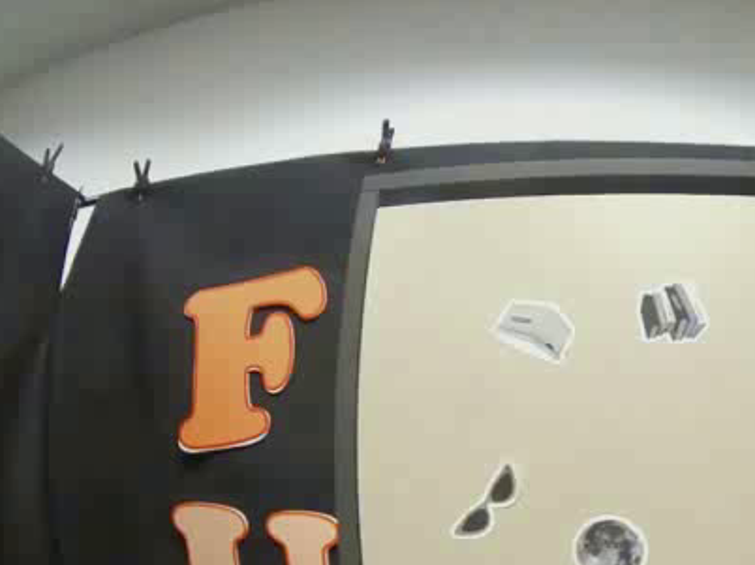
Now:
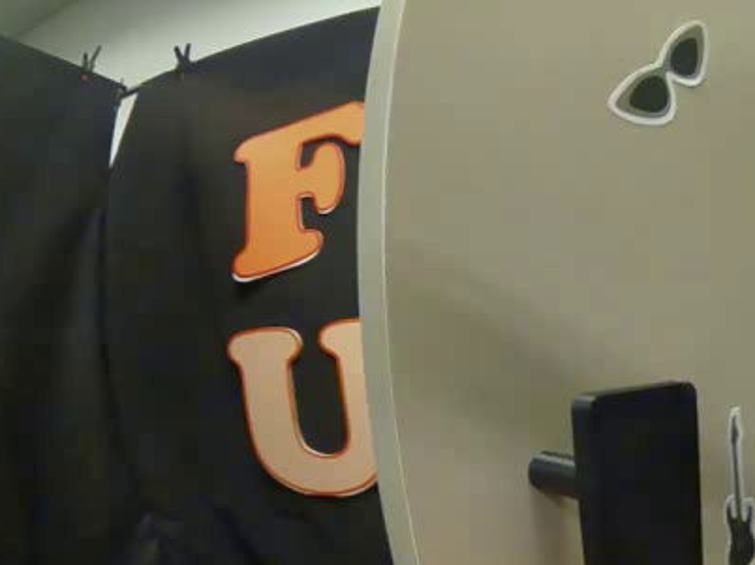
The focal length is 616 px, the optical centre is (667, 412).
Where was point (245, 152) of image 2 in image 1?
[195, 306]
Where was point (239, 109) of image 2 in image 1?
[193, 253]
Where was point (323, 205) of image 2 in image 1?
[272, 384]
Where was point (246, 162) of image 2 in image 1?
[196, 318]
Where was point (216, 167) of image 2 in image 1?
[166, 317]
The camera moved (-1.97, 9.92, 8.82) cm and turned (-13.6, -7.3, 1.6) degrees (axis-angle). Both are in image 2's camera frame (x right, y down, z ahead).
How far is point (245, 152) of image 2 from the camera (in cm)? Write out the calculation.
Same point in image 1: (195, 306)
Lens distortion: too large to triangulate
Depth ~ 73.0 cm
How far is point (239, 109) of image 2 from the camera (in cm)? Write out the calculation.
Same point in image 1: (193, 253)
Lens distortion: too large to triangulate
Depth ~ 72.1 cm
